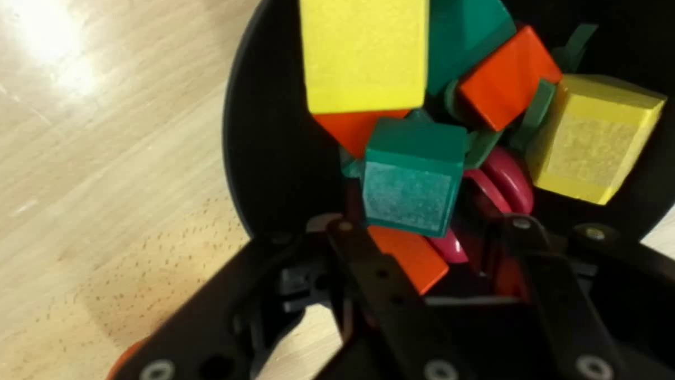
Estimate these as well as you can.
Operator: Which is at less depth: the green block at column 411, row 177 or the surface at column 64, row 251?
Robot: the green block at column 411, row 177
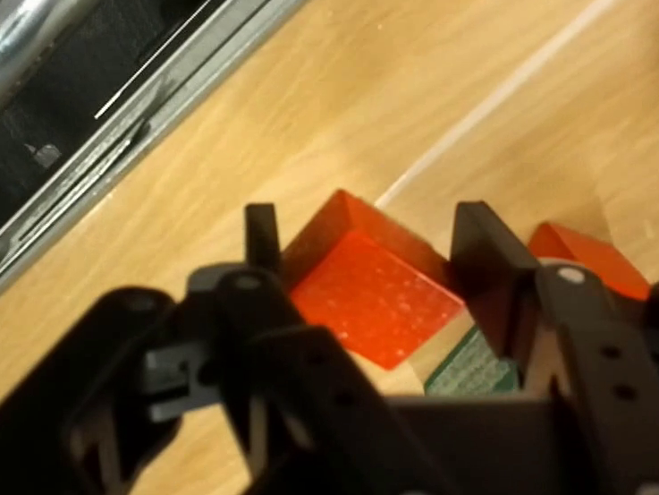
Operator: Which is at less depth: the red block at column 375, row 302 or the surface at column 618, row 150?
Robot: the red block at column 375, row 302
